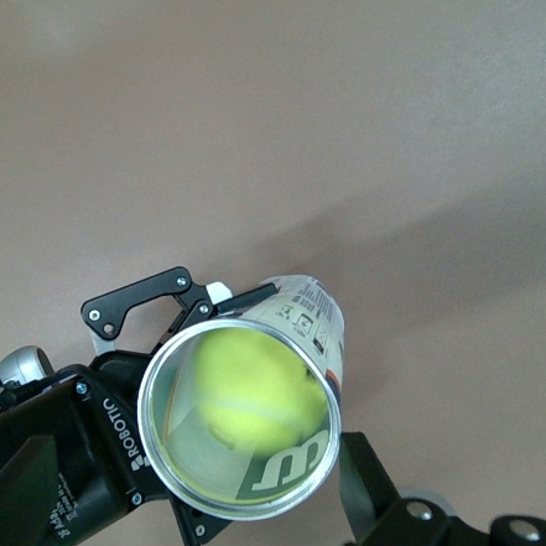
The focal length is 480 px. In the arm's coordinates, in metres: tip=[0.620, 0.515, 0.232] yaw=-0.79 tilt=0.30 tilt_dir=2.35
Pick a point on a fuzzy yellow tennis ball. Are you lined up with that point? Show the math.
Fuzzy yellow tennis ball: pixel (261, 401)
Spot straight below the gripper: (232, 398)
Error right in the picture: about 0.012 m
Error up in the picture: about -0.001 m
Picture right, in the arm's axes = (cos(yaw), sin(yaw)) = (cos(-0.79), sin(-0.79)) = (0.704, -0.710)
Picture up, in the arm's axes = (-sin(yaw), cos(yaw)) = (0.710, 0.704)
Move = error right * picture right + error up * picture up = 0.012 * (0.704, -0.710) + (-0.001) * (0.710, 0.704) = (0.008, -0.009) m
Target = tip + move = (0.620, 0.515) + (0.008, -0.009) = (0.628, 0.506) m
Length of the move = sqrt(0.008^2 + (-0.009)^2) = 0.012 m
Lined up (within 0.02 m)? 0.012 < 0.02, so yes
